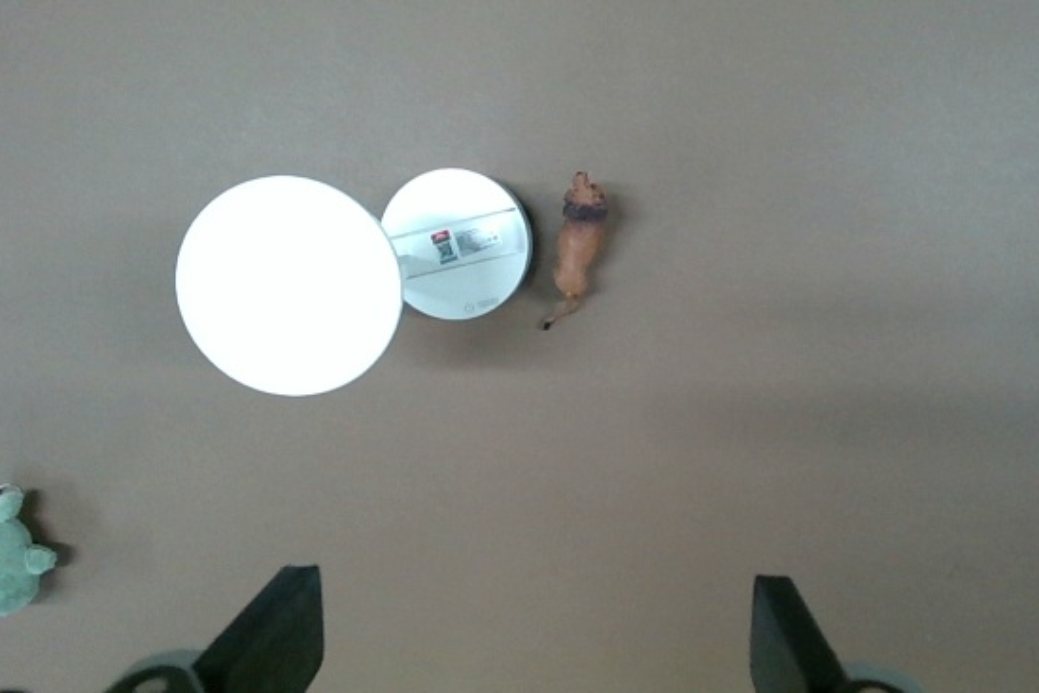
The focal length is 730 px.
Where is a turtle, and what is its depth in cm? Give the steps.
Location: (2, 548)
Edge pixels: (16, 486), (16, 610)
Apparent size = 610 - 486 = 124 px
Physical size ≈ 10.9 cm
Depth = focal length · physical size / apparent size = 730 · 10.9 / 124 = 64.2 cm
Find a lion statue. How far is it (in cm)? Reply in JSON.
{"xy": [579, 250], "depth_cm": 54.1}
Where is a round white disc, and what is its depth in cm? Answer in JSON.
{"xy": [289, 287], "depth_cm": 38.5}
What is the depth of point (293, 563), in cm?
65.2
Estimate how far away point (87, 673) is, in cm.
67.4
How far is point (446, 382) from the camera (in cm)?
62.2
